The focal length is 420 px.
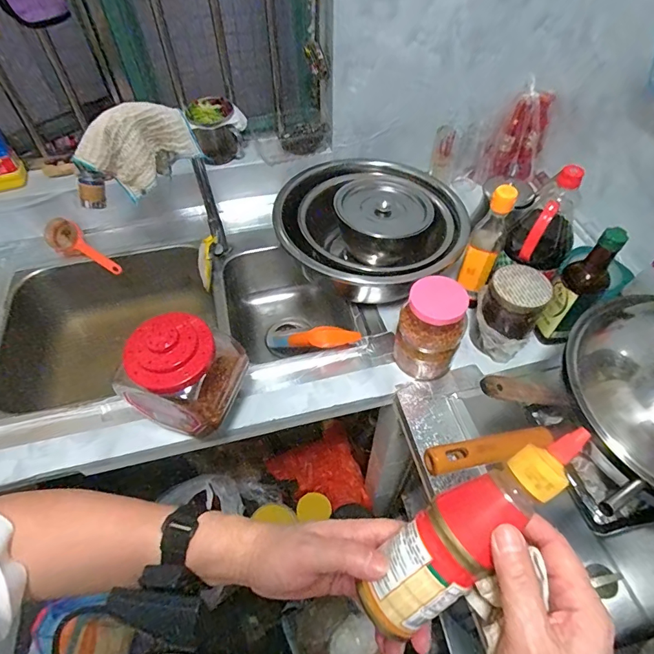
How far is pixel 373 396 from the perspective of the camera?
745 millimetres

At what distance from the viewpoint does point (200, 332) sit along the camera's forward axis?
0.601 m

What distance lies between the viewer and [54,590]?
331 mm

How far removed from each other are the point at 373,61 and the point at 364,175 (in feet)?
0.700

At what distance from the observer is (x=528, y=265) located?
2.366 feet

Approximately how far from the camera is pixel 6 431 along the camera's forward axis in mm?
709

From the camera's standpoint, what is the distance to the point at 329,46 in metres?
0.789

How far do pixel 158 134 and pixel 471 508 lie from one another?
72.0cm

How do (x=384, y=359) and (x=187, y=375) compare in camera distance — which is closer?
(x=187, y=375)

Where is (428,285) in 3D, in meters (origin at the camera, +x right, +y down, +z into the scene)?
(0.159, -0.065, 0.665)

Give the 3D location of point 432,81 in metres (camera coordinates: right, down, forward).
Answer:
(0.221, -0.512, 0.884)

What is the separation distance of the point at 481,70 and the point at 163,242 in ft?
2.584

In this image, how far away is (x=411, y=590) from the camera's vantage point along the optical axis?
27.2 cm

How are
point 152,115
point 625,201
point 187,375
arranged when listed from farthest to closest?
point 625,201 > point 152,115 > point 187,375

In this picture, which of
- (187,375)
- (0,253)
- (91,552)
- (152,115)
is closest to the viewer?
(91,552)

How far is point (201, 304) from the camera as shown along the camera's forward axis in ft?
3.354

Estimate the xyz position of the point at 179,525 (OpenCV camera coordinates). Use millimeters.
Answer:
(-120, 161, 343)

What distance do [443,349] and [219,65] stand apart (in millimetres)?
768

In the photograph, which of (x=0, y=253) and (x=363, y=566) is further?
(x=0, y=253)

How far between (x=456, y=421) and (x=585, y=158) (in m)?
0.641

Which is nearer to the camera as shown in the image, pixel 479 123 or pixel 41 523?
pixel 41 523

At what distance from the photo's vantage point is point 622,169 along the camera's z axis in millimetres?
829

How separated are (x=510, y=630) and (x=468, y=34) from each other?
96.0 centimetres
